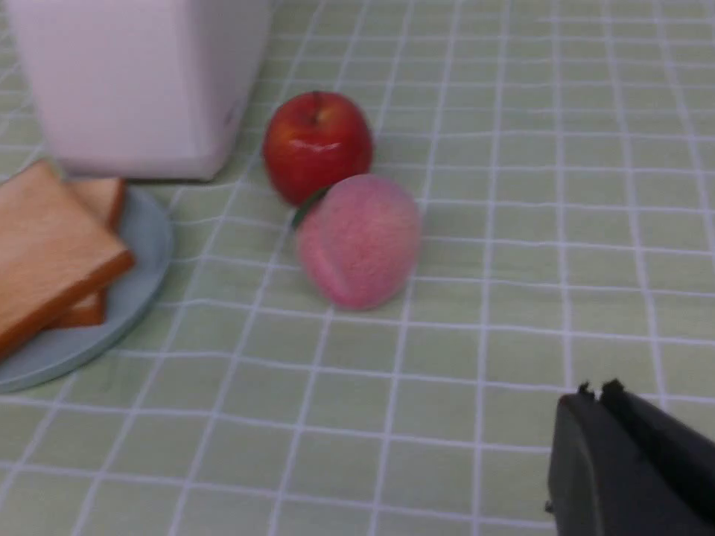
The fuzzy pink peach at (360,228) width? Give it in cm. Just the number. 7.9
